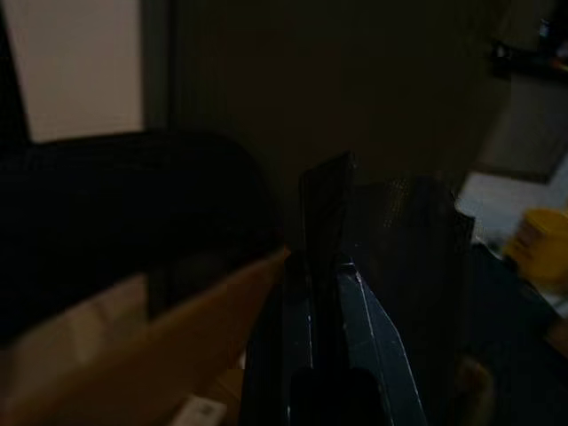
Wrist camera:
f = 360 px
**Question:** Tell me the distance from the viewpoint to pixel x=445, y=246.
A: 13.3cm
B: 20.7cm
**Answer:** A

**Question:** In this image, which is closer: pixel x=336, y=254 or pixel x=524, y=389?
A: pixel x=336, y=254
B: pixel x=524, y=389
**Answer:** A

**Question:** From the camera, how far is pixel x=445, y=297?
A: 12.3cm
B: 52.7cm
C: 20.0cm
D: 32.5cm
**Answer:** A

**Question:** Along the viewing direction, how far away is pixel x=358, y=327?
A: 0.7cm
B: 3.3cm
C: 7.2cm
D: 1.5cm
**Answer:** C

